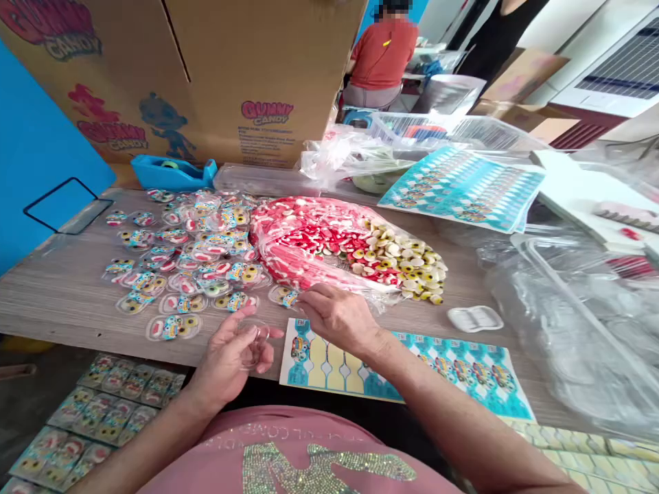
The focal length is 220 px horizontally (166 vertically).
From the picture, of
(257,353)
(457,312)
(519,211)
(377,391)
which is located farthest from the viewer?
(519,211)

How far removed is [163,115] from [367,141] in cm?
53.1

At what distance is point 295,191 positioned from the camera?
573mm

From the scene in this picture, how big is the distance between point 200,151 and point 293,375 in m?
0.671

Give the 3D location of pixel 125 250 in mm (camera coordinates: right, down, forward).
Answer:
(-406, 8, 348)

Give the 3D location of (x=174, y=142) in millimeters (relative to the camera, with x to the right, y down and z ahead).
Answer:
(-393, -358, 475)

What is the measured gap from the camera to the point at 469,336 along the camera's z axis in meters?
0.433

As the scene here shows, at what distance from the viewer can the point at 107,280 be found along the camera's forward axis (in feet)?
0.996

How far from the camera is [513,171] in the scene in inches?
25.02

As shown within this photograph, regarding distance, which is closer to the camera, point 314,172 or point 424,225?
point 314,172

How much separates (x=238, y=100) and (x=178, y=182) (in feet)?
0.891

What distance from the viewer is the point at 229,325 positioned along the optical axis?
0.909 ft

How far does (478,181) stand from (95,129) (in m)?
0.913

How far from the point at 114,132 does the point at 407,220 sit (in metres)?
0.810

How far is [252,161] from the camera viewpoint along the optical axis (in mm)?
551

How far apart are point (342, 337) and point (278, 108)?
0.538 meters

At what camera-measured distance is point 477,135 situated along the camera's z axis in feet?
3.131

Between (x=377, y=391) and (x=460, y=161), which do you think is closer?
(x=377, y=391)

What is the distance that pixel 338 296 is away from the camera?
28.7cm

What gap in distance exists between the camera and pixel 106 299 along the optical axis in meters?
0.286

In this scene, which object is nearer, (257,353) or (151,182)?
(257,353)

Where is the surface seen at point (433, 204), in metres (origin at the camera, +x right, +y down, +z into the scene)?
(0.193, -0.112, 0.499)

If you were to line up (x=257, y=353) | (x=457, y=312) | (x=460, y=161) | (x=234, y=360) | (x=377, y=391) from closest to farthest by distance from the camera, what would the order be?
(x=234, y=360), (x=257, y=353), (x=377, y=391), (x=457, y=312), (x=460, y=161)
